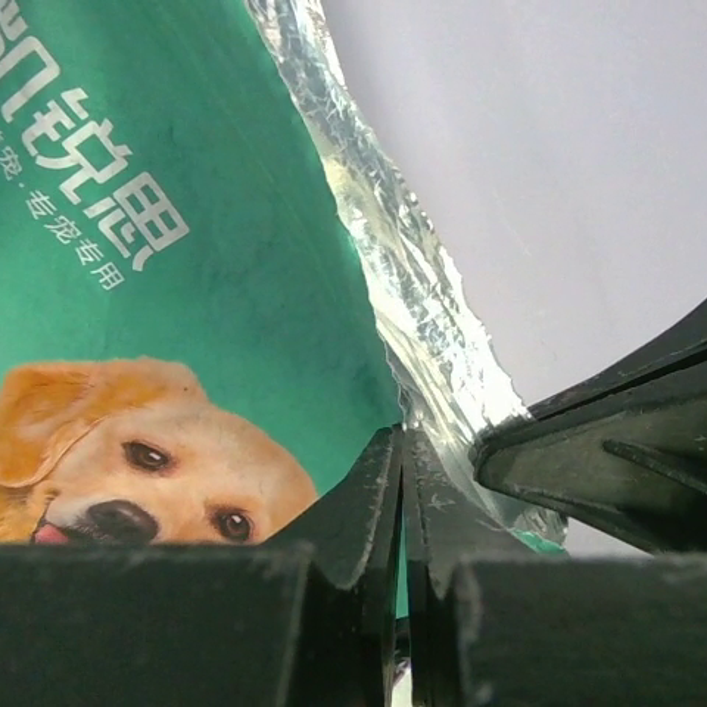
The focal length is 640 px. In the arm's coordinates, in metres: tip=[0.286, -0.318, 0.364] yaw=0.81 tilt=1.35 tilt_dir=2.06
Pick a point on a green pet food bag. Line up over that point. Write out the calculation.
Green pet food bag: at (87, 368)
Spot straight below the gripper: (230, 461)
Error right in the picture ≈ -0.034 m
Error up in the picture ≈ 0.024 m
Picture right, in the arm's axes = (cos(yaw), sin(yaw)) = (cos(0.81), sin(0.81)) = (0.689, 0.724)
Picture up, in the arm's axes = (-sin(yaw), cos(yaw)) = (-0.724, 0.689)
Move = error right * picture right + error up * picture up = -0.034 * (0.689, 0.724) + 0.024 * (-0.724, 0.689) = (-0.041, -0.008) m
New position = tip + move = (0.286, -0.318) + (-0.041, -0.008) = (0.245, -0.326) m
Distance to move = sqrt((-0.041)^2 + (-0.008)^2) = 0.042 m
Already lined up (within 0.02 m)? 0.042 >= 0.02, so no
